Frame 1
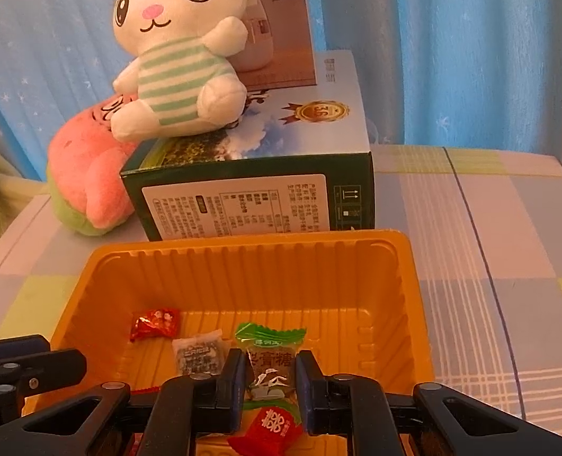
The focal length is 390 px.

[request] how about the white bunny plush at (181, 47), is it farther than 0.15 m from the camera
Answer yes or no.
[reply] yes
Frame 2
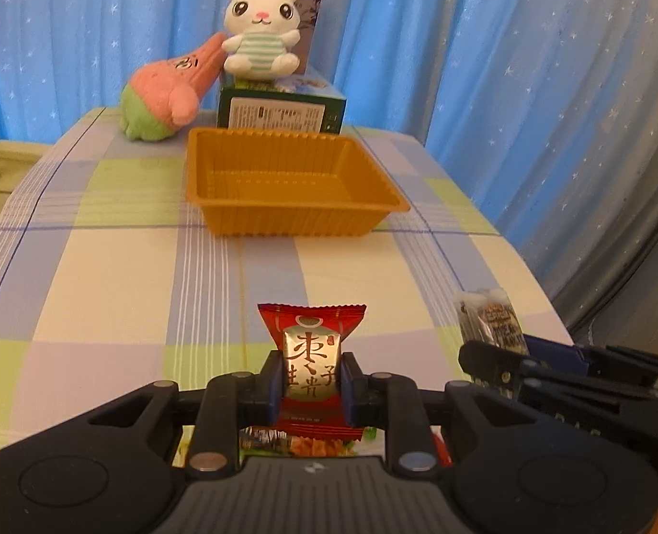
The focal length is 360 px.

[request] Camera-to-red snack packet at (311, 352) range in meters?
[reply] 0.143 m
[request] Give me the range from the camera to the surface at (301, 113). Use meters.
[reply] 0.542 m
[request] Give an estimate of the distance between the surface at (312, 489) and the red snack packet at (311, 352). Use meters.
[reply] 0.091 m
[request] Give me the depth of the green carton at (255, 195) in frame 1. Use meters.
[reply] 0.312 m
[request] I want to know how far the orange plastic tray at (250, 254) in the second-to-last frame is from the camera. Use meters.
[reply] 0.315 m
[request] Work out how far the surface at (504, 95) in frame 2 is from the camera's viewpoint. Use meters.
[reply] 0.794 m
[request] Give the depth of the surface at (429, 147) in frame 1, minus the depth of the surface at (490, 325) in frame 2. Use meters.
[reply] 0.321 m
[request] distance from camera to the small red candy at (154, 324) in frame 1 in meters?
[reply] 0.324 m
